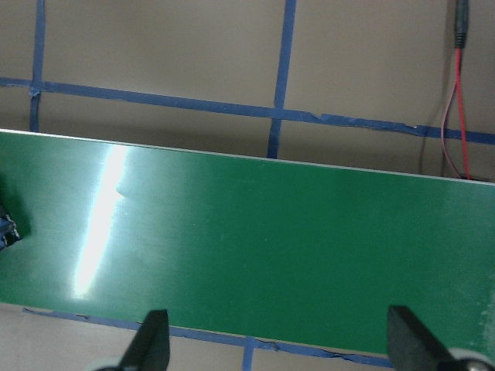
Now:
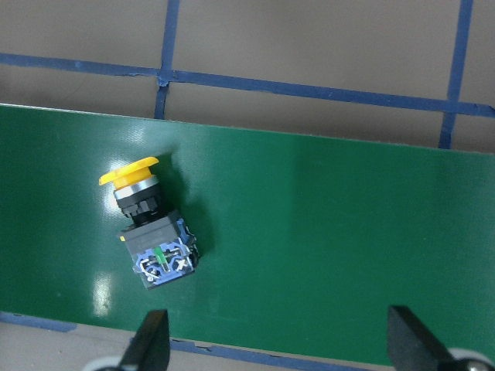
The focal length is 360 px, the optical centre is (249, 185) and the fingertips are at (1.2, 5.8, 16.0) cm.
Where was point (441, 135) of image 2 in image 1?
[270, 138]
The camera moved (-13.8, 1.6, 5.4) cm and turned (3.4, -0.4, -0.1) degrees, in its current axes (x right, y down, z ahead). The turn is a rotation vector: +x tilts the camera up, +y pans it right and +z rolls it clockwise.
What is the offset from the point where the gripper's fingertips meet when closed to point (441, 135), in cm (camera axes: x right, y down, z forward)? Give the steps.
In image 1: (270, 138)
Lens distortion: small
Without the rotation = (270, 138) rotated by (-3.4, 0.4, 0.1) degrees = (272, 160)
Parallax in x = 272 − 441 = -169 px
Pixels from centre = 272 − 249 = 23 px
Depth = (focal length × move right − pixels from centre × move ahead) / parallax = (360 × (-13.8) − 23 × 5.4) / (-169) = (-4968 − 124.2) / (-169) = -5092.2 / (-169) = 30.1 cm
Right of the camera = (x − centre x) × depth / focal length = (441 − 249) × 30.1 / 360 = 16.1 cm
Down from the camera = (y − centre y) × depth / focal length = (135 − 185) × 30.1 / 360 = -4.2 cm
From the fingertips = (right, down, depth) − fingertips = (16.1, -4.2, 30.1) − (1.2, 5.8, 16.0) = (14.9, -10.0, 14.1) cm
Between the fingers? no
